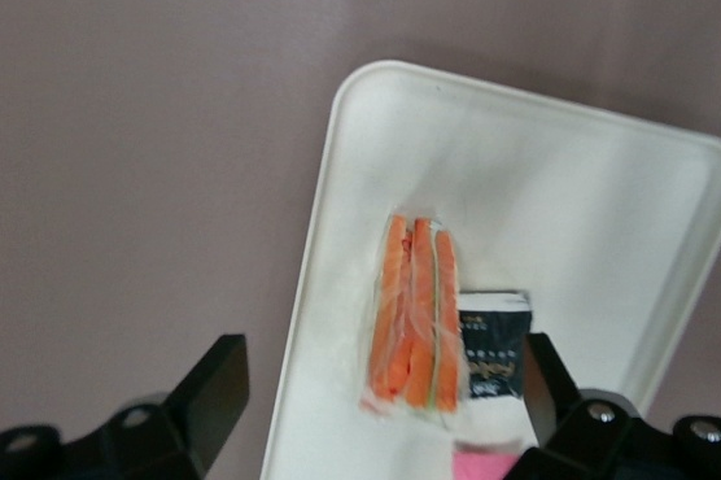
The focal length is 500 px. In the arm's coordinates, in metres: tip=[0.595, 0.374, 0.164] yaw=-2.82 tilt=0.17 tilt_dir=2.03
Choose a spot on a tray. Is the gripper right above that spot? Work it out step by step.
Tray: pixel (594, 210)
Going straight down, the gripper lands at: (399, 177)
Gap right in the picture ≈ 0.126 m
Gap up in the picture ≈ -0.028 m
Picture right, in the arm's axes = (cos(yaw), sin(yaw)) = (cos(-2.82), sin(-2.82)) = (-0.949, -0.316)
Picture up, in the arm's axes = (-sin(yaw), cos(yaw)) = (0.316, -0.949)
Move = gap right × picture right + gap up × picture up = 0.126 × (-0.949, -0.316) + (-0.028) × (0.316, -0.949) = (-0.128, -0.013) m
Goal = tip + move = (0.595, 0.374) + (-0.128, -0.013) = (0.467, 0.361) m
Distance to move = √((-0.128)² + (-0.013)²) = 0.129 m
Lined up (within 0.02 m)? 0.129 ≥ 0.02, so no
